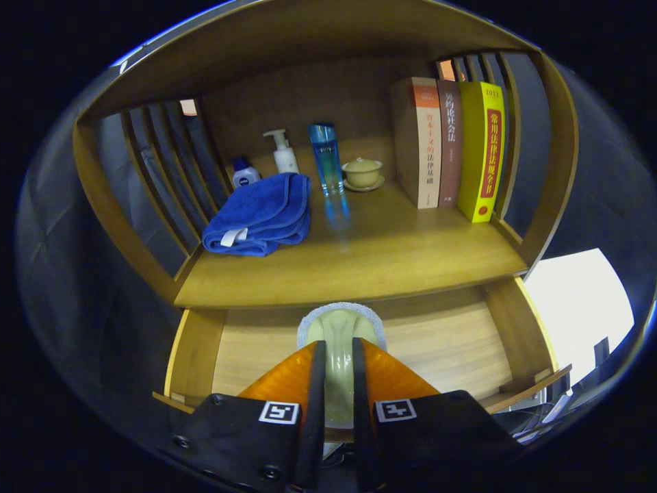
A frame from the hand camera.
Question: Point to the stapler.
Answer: I'd need a view that shows the stapler, and this one doesn't.

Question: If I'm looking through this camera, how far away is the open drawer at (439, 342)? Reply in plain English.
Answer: About 0.295 metres from the camera.

